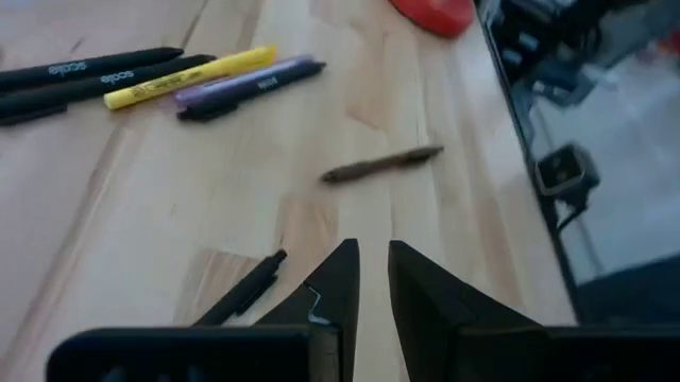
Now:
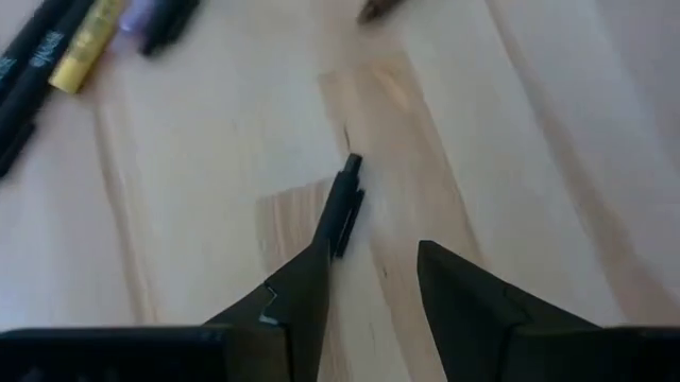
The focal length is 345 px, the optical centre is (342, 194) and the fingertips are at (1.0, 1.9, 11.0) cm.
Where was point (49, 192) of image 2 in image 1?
[39, 157]
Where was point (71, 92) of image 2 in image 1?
[110, 108]
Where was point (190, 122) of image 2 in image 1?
[183, 174]
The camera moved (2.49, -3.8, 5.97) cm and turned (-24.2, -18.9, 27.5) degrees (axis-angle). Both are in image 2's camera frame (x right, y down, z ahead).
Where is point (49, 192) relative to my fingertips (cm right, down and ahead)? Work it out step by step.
In image 1: (39, 157)
Lens distortion: small
Corrected for the turn = (39, 157) rotated by (24.2, 18.9, -27.5) degrees = (171, 129)
Disparity in x = 171 − 49 = 122 px
Pixels from centre = 171 − 342 = -171 px
Depth = (focal length × move right − pixels from centre × move ahead) / disparity = (345 × 2.49 − (-171) × 5.97) / 122 = (859.05 − (-1020.87)) / 122 = 1879.92 / 122 = 15.4 cm
Right of the camera ≈ -13.3 cm
Down from the camera ≈ -0.1 cm
From the fingertips = (right, down, depth) − fingertips = (-13.3, -0.1, 15.4) − (1.0, 1.9, 11.0) = (-14.3, -2.0, 4.4) cm
Between the fingers? no
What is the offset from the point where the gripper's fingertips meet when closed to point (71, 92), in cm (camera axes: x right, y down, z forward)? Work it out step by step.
In image 1: (110, 108)
Lens distortion: small
Corrected for the turn = (110, 108) rotated by (24.2, 18.9, -27.5) degrees = (183, 59)
Disparity in x = 183 − 71 = 112 px
Pixels from centre = 183 − 342 = -159 px
Depth = (focal length × move right − pixels from centre × move ahead) / disparity = (345 × 2.49 − (-159) × 5.97) / 112 = (859.05 − (-949.23)) / 112 = 1808.28 / 112 = 16.1 cm
Right of the camera ≈ -12.8 cm
Down from the camera ≈ -4.9 cm
From the fingertips = (right, down, depth) − fingertips = (-12.8, -4.9, 16.1) − (1.0, 1.9, 11.0) = (-13.8, -6.8, 5.1) cm
Between the fingers? no
